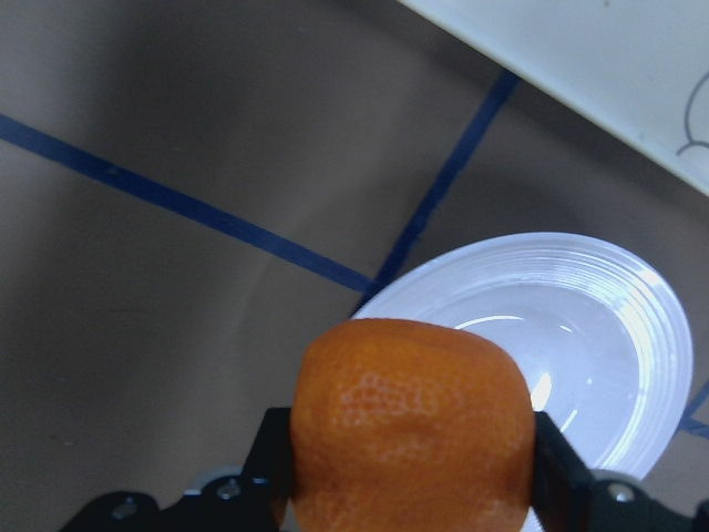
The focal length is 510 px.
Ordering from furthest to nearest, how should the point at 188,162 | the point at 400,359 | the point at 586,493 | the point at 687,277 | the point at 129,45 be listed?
the point at 687,277
the point at 188,162
the point at 129,45
the point at 400,359
the point at 586,493

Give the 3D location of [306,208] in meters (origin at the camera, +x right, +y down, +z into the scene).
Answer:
(-0.025, -0.029, 0.248)

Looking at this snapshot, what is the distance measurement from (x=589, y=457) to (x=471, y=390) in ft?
0.739

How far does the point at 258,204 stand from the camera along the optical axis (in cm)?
24.4

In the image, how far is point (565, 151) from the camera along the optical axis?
0.855 ft

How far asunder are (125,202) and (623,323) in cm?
25.8

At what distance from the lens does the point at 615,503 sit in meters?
0.104

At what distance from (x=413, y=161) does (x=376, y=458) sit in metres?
0.154

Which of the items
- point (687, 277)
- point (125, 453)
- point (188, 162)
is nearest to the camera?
point (188, 162)

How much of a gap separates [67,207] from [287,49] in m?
0.120

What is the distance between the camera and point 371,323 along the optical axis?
15.9cm

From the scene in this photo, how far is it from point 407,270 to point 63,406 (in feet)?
0.627

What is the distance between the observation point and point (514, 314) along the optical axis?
27.5cm

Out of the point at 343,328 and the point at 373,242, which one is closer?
the point at 343,328

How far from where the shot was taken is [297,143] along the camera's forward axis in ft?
0.776

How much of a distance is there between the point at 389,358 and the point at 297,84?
0.140 metres

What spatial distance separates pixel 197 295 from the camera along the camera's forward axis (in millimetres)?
255

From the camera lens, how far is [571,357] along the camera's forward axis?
0.980ft

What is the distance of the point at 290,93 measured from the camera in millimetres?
228

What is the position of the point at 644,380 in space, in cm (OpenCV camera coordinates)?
(16.3, 6.4, 29.2)

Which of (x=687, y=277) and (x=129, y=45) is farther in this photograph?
(x=687, y=277)

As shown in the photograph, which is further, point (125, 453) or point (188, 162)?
point (125, 453)

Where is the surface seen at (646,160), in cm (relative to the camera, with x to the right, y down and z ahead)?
(15.2, -5.7, 27.0)
